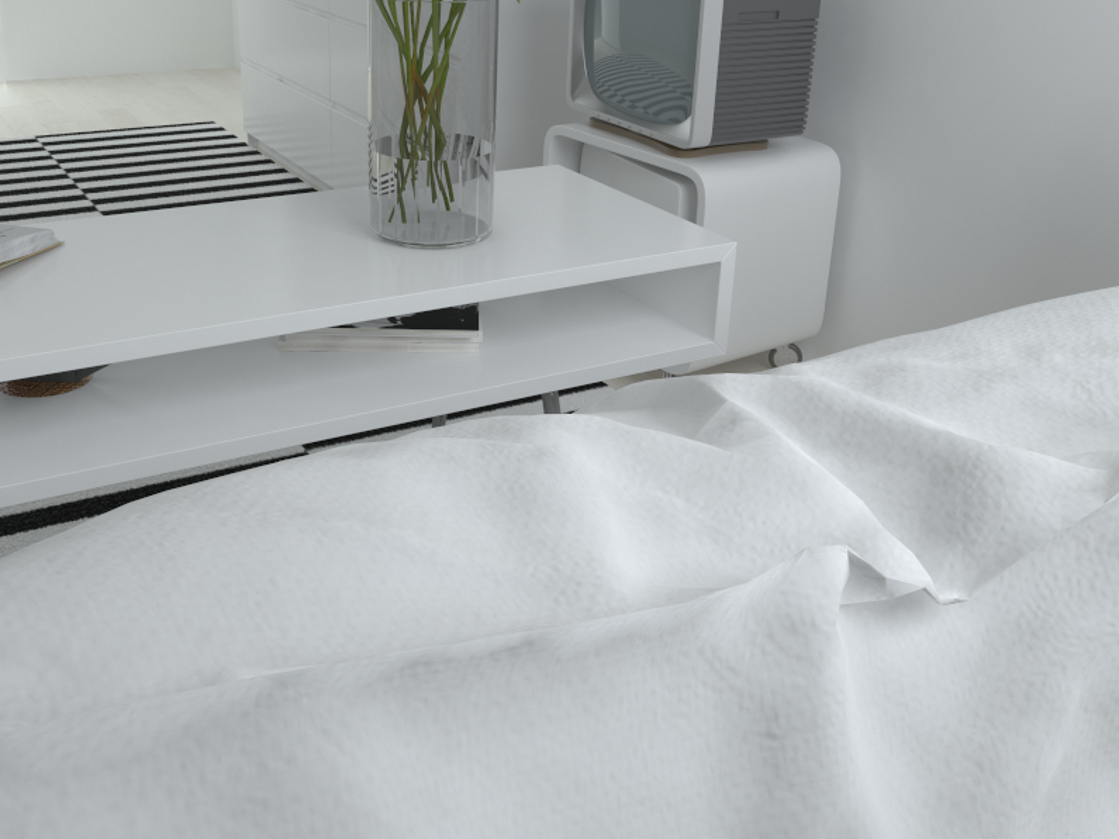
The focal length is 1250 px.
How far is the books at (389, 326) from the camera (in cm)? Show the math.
Endpoints: (283, 338), (478, 309)
True span ≈ 26.5 cm
Span in the image = √((478 - 283)² + (338 - 309)²) = 197 px
Distance from the camera = focal length × true span / span in the image = 1250 × 26.5 / 197 = 168.1 cm
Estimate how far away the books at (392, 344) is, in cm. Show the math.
Endpoints: (278, 342), (482, 342)
True span ≈ 27.8 cm
Span in the image = 482 - 278 = 204 px
Distance from the camera = focal length × true span / span in the image = 1250 × 27.8 / 204 = 170.3 cm
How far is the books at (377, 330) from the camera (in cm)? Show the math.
Endpoints: (284, 336), (480, 335)
True span ≈ 26.6 cm
Span in the image = √((480 - 284)² + (336 - 335)²) = 196 px
Distance from the camera = focal length × true span / span in the image = 1250 × 26.6 / 196 = 169.6 cm
